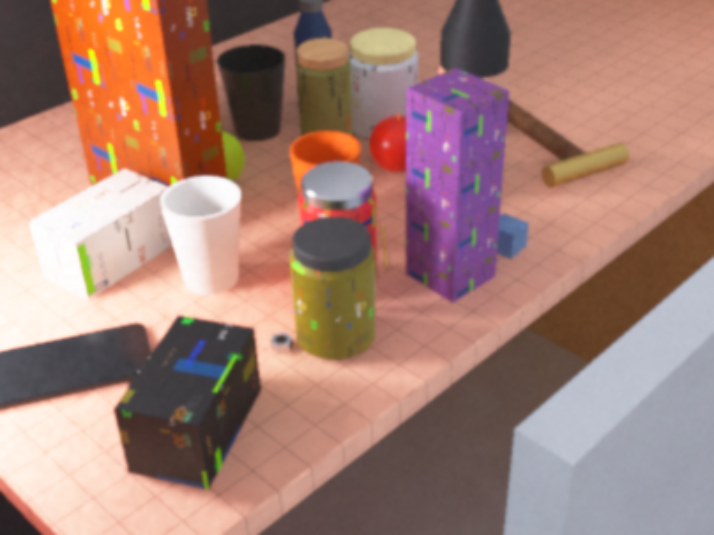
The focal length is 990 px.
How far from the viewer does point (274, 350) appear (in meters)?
0.935

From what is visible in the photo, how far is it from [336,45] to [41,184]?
0.392 m

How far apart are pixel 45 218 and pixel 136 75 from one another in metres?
0.172

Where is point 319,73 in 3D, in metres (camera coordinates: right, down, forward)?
(-0.043, -0.218, 1.111)

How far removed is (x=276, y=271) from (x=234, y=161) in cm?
17.4

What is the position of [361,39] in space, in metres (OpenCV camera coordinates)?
(0.005, -0.281, 1.220)

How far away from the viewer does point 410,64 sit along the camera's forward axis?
120.5cm

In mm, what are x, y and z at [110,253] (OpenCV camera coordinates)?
(-251, -14, 1010)

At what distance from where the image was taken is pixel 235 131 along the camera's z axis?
1.273 m

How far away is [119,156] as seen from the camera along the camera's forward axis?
1.106 meters

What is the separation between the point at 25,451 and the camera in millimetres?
843

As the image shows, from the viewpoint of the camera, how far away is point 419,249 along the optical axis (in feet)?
3.259

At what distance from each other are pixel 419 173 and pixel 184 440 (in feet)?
1.120

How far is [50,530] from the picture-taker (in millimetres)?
782

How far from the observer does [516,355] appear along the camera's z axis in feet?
7.579

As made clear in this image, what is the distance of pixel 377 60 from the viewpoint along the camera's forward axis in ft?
3.903
